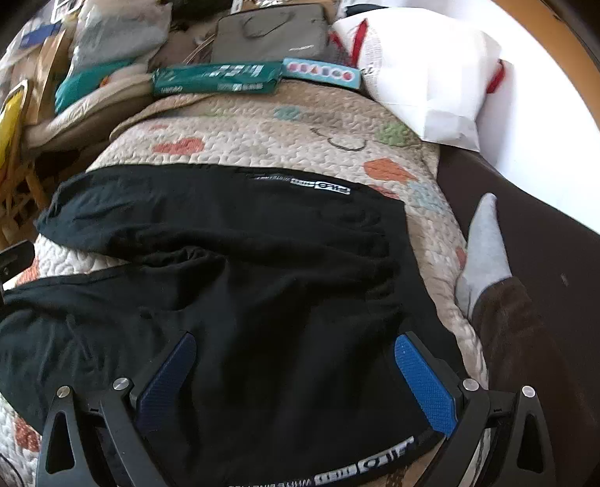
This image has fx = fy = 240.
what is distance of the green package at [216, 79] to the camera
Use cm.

Estimated at 43.4 centimetres.

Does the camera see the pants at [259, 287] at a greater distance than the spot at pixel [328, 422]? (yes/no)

Yes

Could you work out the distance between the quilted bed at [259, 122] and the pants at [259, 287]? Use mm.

390 millimetres or so.

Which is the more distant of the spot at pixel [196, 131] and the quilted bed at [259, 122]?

Probably the quilted bed at [259, 122].

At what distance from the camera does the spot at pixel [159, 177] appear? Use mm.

I'd say 279 millimetres.

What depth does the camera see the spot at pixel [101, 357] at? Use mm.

126 millimetres from the camera.

